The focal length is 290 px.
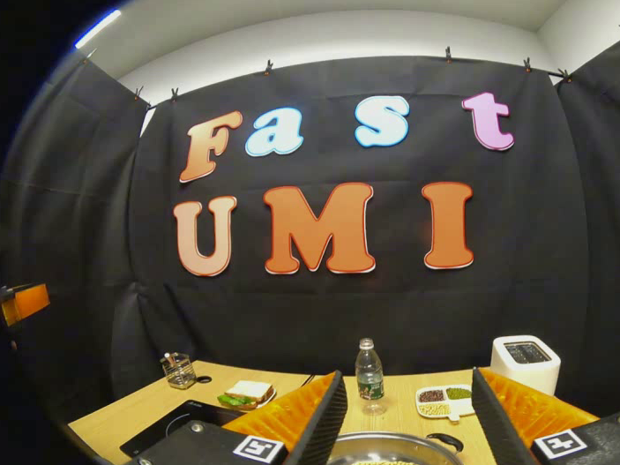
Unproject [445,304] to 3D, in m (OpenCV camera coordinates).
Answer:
(0.405, 0.253, 0.759)

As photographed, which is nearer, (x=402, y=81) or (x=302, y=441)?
(x=302, y=441)

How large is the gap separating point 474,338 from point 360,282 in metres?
0.428

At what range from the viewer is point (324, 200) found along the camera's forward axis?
89.3 centimetres

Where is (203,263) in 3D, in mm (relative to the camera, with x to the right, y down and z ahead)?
(-406, 117, 990)

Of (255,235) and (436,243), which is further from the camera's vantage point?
(255,235)

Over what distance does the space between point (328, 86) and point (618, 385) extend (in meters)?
1.640

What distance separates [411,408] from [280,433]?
0.634 metres

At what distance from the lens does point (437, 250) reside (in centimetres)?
78.5

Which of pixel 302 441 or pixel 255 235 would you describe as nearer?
pixel 302 441

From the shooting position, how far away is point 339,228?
868 millimetres

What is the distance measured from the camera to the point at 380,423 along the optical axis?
47.1 centimetres

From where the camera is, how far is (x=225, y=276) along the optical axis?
0.956m

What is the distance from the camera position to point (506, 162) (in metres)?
0.754

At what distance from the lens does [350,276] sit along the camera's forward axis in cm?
84.3

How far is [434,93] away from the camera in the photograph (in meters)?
0.856

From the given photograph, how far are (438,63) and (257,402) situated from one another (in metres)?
1.439

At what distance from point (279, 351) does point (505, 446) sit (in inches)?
36.50

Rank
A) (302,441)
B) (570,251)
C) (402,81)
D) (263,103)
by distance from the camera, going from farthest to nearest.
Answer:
(263,103), (402,81), (570,251), (302,441)

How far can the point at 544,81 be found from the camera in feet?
2.392

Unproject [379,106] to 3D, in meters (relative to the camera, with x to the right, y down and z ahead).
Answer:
(0.213, -0.518, 0.901)

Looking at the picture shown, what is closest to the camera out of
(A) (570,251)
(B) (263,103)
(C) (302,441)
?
(C) (302,441)

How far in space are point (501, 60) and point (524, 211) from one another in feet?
2.914
